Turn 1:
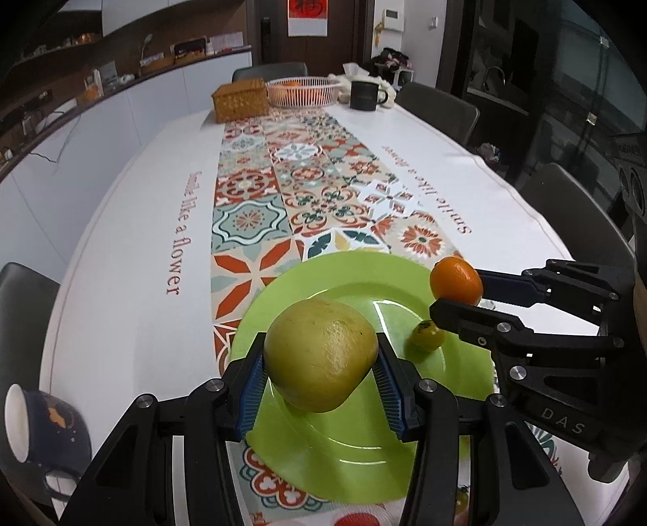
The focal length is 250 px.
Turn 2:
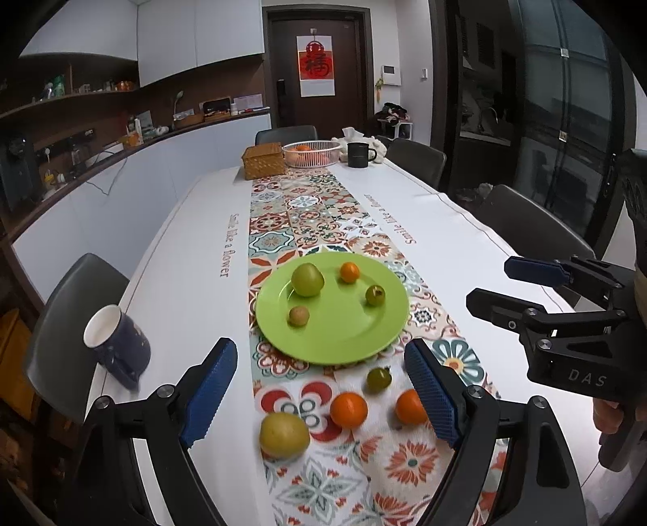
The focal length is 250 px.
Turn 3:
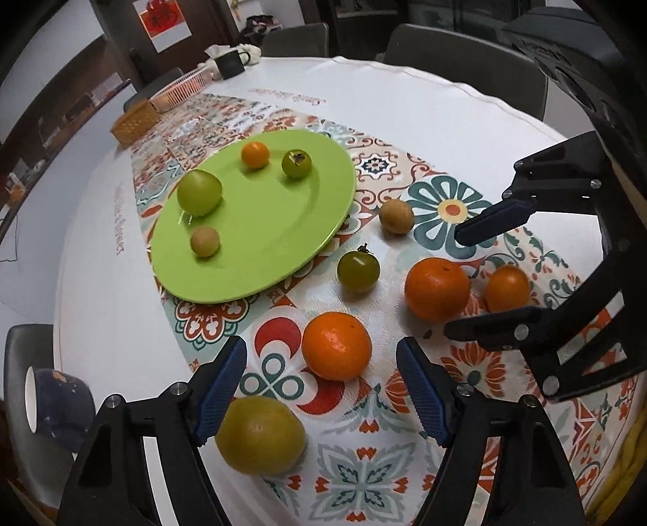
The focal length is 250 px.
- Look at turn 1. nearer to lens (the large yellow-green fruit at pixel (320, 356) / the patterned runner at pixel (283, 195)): The large yellow-green fruit
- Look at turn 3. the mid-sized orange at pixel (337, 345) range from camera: 123 mm
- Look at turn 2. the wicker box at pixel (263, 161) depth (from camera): 843 mm
